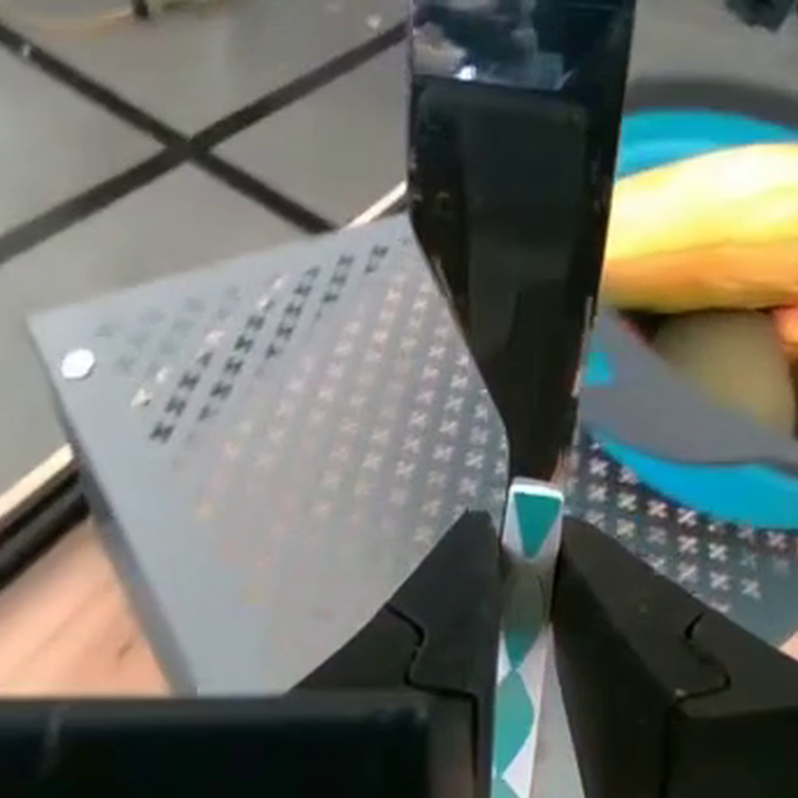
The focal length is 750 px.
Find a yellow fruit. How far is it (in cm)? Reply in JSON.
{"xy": [757, 228], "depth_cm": 21.9}
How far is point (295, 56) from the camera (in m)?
2.096
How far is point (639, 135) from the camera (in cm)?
27.8
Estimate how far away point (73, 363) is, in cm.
24.7
